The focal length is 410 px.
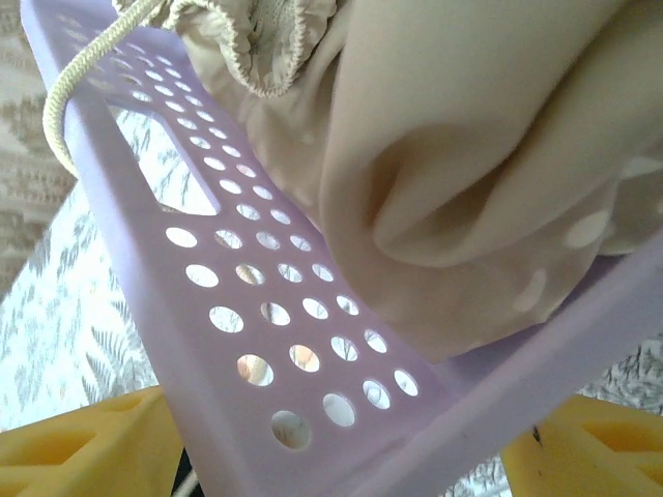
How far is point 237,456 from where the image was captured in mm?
66

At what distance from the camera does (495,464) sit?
0.120m

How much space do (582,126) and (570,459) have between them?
0.053 metres

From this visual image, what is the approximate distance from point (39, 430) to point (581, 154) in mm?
101

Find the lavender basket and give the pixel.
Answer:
[259,311]

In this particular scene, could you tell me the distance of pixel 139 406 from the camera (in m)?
0.078

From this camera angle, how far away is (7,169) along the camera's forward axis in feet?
1.071

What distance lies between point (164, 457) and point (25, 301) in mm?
402

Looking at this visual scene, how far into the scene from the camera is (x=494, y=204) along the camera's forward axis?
7.1 centimetres

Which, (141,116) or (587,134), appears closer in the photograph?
(587,134)

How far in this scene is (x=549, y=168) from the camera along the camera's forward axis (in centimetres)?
6.4

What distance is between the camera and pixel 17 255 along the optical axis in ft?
1.341

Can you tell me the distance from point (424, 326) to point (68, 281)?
329 millimetres

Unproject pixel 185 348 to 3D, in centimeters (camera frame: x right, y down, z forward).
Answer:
(-2.8, 1.9, 7.5)

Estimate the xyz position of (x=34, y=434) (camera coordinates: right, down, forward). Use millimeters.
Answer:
(-52, 32, 69)

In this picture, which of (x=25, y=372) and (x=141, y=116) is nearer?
(x=141, y=116)

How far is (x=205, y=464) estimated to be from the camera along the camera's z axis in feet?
0.224

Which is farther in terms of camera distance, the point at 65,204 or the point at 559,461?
the point at 65,204
